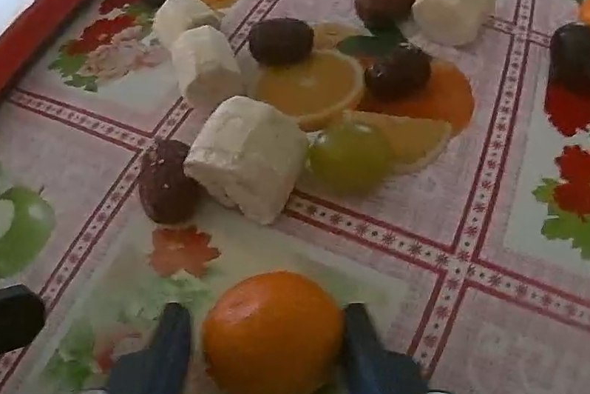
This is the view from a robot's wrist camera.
- Taking the top-left corner as the origin, which would have the minimum y pixel coordinate, the green grape at <351, 157> or the orange at <273, 331>?
- the green grape
- In a depth map from this camera where larger values mean farther, would the dark round fruit at <277, 40> have a smaller value than the orange at <273, 331>?
- no
